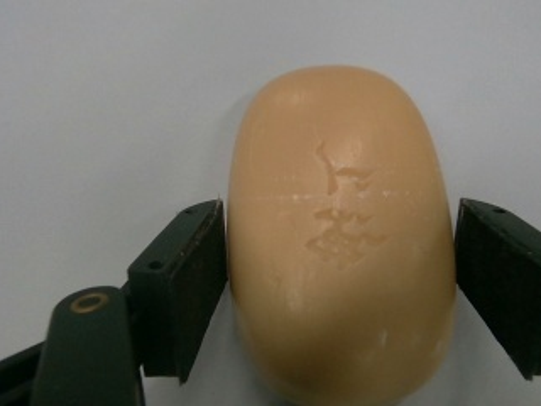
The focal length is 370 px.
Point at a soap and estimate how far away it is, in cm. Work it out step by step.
Position in the image: (340, 249)
Edges: (228, 243), (449, 228)
Apparent size = sqrt((449 - 228)^2 + (243 - 228)^2) = 222 px
Physical size ≈ 4.9 cm
Distance from the camera = focal length * physical size / apparent size = 370 * 4.9 / 222 = 8.2 cm
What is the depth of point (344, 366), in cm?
7.2
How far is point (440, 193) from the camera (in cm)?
8.4
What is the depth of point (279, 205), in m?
0.079
